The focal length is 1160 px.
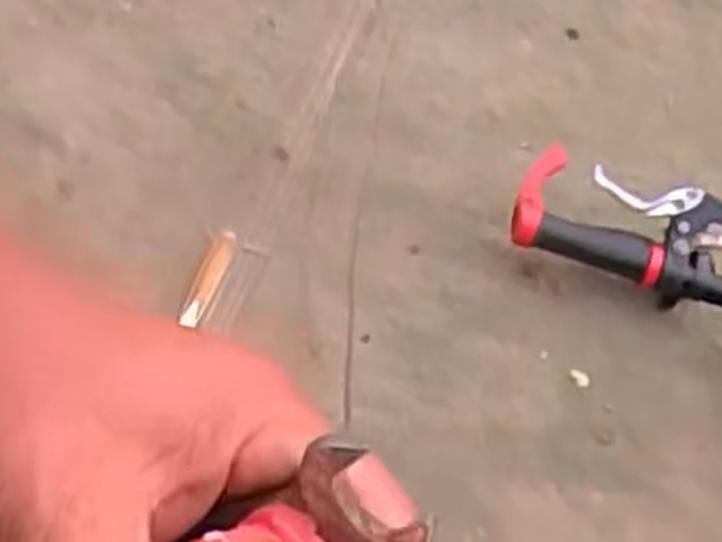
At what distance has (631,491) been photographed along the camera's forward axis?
84.3cm

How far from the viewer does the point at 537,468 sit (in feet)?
2.762

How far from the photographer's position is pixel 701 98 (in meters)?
0.959

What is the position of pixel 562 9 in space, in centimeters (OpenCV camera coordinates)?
(18.1, -23.6, 102.4)

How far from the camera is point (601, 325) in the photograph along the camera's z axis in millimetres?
885

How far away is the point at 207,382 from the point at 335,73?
708 millimetres

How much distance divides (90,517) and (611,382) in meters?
0.673

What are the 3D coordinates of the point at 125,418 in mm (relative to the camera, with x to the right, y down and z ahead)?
(-51, 32, 256)

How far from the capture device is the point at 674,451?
33.81 inches

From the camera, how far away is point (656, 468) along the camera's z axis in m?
0.851

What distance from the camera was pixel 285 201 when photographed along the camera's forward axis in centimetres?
89.8

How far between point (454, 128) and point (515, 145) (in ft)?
0.192

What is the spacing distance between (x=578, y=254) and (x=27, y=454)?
676mm

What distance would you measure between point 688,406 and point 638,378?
41 millimetres

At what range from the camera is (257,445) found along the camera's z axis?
0.266 m

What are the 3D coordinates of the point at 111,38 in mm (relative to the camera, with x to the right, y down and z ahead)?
(-211, -197, 971)

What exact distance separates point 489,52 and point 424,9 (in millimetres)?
70

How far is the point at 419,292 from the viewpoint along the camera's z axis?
0.882 meters
